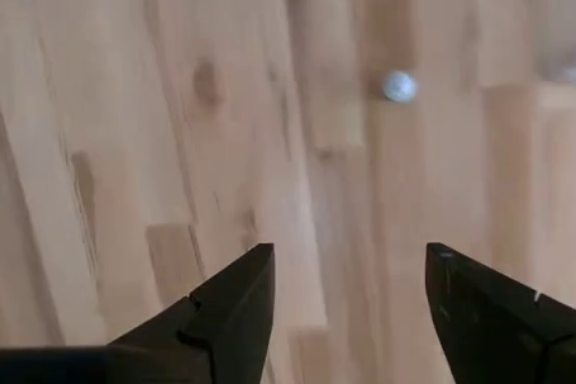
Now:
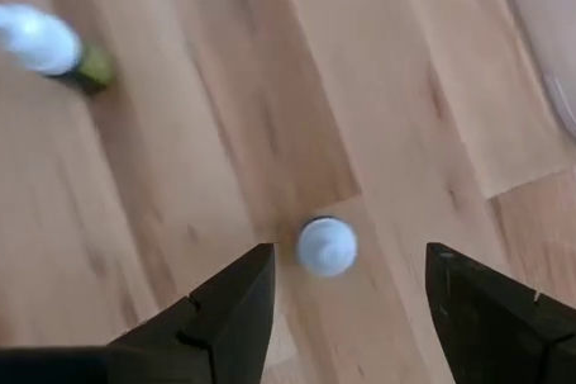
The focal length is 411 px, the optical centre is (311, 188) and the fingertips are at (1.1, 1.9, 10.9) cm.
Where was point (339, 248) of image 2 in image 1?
[405, 89]
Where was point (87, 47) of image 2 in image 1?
out of view
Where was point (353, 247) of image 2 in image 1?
[413, 90]
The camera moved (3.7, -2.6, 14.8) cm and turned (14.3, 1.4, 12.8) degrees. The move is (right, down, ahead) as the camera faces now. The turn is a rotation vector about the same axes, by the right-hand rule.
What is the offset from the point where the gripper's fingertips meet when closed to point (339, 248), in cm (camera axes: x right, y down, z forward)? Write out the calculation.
In image 1: (405, 89)
Lens distortion: small
Without the rotation = (405, 89) rotated by (-14.3, -1.4, -12.8) degrees = (379, 176)
Disparity in y = 176 - 248 = -72 px
Pixels from centre = 176 - 188 = -12 px
Depth = (focal length * move down - pixels from centre * move ahead) / disparity = (411 * (-2.6) - (-12) * 14.8) / (-72) = (-1068.6 - (-177.6)) / (-72) = -891 / (-72) = 12.4 cm
Right of the camera = (x - centre x) * depth / focal length = (339 - 311) * 12.4 / 411 = 0.8 cm
Down from the camera = (y - centre y) * depth / focal length = (248 - 188) * 12.4 / 411 = 1.8 cm
From the fingertips = (right, down, depth) - fingertips = (0.8, 1.8, 12.4) - (1.1, 1.9, 10.9) = (-0.3, -0.1, 1.5) cm
If I closed now, would that point be between the fingertips? maybe
